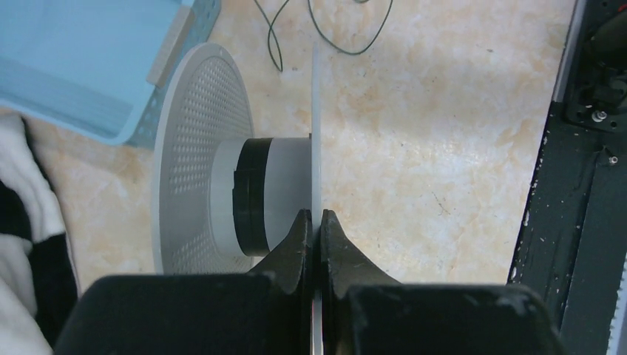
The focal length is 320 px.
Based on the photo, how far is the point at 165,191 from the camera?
5.49 inches

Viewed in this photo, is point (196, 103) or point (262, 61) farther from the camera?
point (262, 61)

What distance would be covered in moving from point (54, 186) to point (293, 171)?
339 millimetres

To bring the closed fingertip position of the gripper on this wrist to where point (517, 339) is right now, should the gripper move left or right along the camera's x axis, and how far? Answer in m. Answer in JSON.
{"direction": "right", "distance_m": 0.019}

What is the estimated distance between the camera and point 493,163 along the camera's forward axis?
1.212 feet

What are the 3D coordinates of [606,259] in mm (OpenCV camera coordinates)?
(323, 92, 355)

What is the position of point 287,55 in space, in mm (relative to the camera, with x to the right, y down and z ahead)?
(-36, -145, 378)

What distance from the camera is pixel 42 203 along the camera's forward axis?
1.125 feet

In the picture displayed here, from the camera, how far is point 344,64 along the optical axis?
1.239 feet

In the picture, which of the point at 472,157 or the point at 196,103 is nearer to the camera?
the point at 196,103

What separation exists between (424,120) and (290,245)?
0.315 metres

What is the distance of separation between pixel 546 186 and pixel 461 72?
164 millimetres

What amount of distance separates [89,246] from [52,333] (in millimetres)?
88

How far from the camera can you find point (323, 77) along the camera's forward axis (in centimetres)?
37.6

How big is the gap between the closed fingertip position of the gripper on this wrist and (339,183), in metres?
0.217

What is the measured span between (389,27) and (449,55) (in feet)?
0.259

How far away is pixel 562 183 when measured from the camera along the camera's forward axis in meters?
0.365

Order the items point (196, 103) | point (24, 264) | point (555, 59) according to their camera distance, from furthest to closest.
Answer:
point (555, 59)
point (24, 264)
point (196, 103)

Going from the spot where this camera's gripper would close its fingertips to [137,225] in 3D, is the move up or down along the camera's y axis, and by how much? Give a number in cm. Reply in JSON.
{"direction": "down", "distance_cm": 3.5}

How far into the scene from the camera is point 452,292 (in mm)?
33

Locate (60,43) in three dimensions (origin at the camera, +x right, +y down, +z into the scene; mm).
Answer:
(-303, -158, 371)

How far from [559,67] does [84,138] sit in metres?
0.569

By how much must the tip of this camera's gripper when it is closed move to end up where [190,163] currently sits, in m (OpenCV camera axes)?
(-0.065, -0.026, 0.012)

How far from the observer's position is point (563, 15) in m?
0.387

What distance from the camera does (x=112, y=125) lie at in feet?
1.186

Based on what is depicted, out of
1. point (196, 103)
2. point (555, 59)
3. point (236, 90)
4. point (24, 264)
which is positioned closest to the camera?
point (196, 103)

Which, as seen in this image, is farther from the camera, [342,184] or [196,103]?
[342,184]
